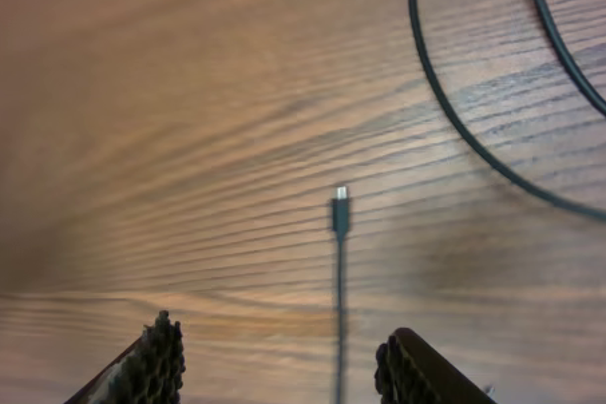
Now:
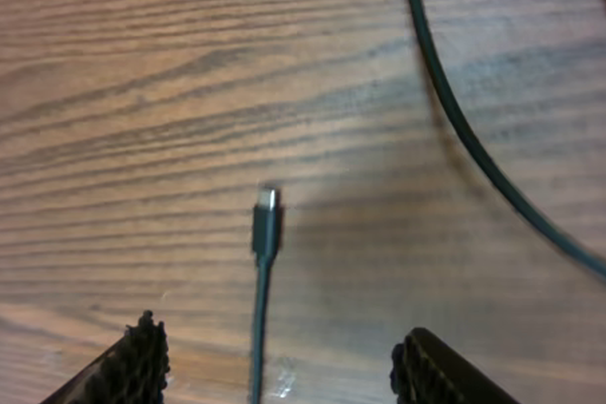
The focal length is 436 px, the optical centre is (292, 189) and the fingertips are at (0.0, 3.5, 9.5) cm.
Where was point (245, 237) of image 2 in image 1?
[324, 223]
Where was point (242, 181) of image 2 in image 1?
[320, 184]
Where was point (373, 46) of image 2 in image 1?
[399, 85]
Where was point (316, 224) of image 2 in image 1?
[373, 207]
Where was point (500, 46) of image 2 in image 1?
[484, 76]
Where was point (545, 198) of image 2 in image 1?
[527, 169]
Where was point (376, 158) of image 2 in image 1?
[410, 158]
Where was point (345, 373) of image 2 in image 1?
[407, 314]
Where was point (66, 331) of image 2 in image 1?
[199, 308]
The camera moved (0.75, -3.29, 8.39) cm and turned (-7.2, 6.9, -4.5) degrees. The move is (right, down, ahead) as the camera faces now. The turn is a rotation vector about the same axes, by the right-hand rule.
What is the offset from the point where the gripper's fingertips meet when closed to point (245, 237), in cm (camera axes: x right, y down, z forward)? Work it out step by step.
Match in image 1: (324, 223)
Lens distortion: small
With the camera's turn undone = (324, 223) rotated by (7.2, -6.9, 4.5) degrees = (271, 168)
Parallax in y = 168 − 237 = -69 px
Pixels from centre = 168 − 189 = -21 px
Depth = (focal length × move down − pixels from centre × move ahead) / parallax = (436 × (-3.29) − (-21) × 8.39) / (-69) = (-1434.44 − (-176.19)) / (-69) = -1258.25 / (-69) = 18.2 cm
Right of the camera = (x − centre x) × depth / focal length = (245 − 292) × 18.2 / 436 = -2.0 cm
Down from the camera = (y − centre y) × depth / focal length = (237 − 189) × 18.2 / 436 = 2.0 cm
From the fingertips = (right, down, depth) − fingertips = (-2.0, 2.0, 18.2) − (0.0, 3.5, 9.5) = (-2.0, -1.5, 8.7) cm
Would closing now pinch that exact spot? no
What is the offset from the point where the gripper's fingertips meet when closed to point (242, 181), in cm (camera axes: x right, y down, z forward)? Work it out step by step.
Match in image 1: (320, 184)
Lens distortion: small
With the camera's turn undone = (320, 184) rotated by (7.2, -6.9, 4.5) degrees = (270, 129)
Parallax in y = 129 − 181 = -52 px
Pixels from centre = 129 − 189 = -60 px
Depth = (focal length × move down − pixels from centre × move ahead) / parallax = (436 × (-3.29) − (-60) × 8.39) / (-52) = (-1434.44 − (-503.4)) / (-52) = -931.04 / (-52) = 17.9 cm
Right of the camera = (x − centre x) × depth / focal length = (242 − 292) × 17.9 / 436 = -2.1 cm
Down from the camera = (y − centre y) × depth / focal length = (181 − 189) × 17.9 / 436 = -0.3 cm
From the fingertips = (right, down, depth) − fingertips = (-2.1, -0.3, 17.9) − (0.0, 3.5, 9.5) = (-2.1, -3.8, 8.4) cm
Would closing now pinch that exact spot? no
